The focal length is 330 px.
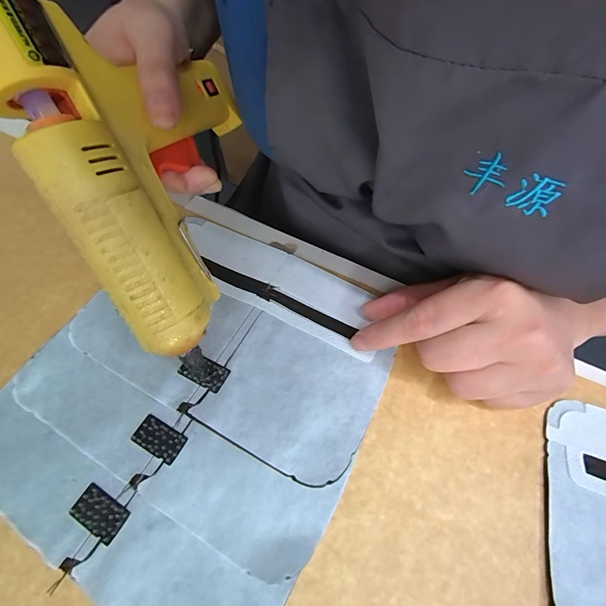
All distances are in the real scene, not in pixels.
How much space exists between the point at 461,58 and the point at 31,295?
283mm

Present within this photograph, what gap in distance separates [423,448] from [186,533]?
13.2 cm

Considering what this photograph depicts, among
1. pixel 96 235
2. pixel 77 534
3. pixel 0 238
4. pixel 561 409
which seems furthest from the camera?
pixel 0 238

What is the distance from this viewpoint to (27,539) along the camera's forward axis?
0.16 metres

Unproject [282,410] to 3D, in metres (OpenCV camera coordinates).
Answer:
(-0.012, 0.063, 0.190)

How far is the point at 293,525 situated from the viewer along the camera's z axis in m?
0.16

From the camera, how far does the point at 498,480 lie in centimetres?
17.6

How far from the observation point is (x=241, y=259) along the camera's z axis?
0.25 metres

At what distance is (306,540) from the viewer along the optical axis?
15.9 centimetres

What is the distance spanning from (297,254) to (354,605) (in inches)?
8.16

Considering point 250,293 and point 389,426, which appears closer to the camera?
point 389,426

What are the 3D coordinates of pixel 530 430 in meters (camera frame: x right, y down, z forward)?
(0.133, 0.075, 0.190)

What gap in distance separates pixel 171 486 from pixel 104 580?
0.04 m

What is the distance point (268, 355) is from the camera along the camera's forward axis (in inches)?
8.12

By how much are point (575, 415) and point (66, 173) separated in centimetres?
29.2

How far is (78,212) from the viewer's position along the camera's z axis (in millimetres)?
138

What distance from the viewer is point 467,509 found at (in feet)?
0.56

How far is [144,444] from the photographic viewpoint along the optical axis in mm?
180

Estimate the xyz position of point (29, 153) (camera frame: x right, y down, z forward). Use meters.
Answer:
(-0.109, -0.060, 0.130)

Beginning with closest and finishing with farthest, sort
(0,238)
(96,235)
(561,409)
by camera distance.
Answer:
(96,235) → (561,409) → (0,238)

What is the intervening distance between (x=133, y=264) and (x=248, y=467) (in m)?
0.12

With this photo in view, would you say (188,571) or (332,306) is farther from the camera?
(332,306)
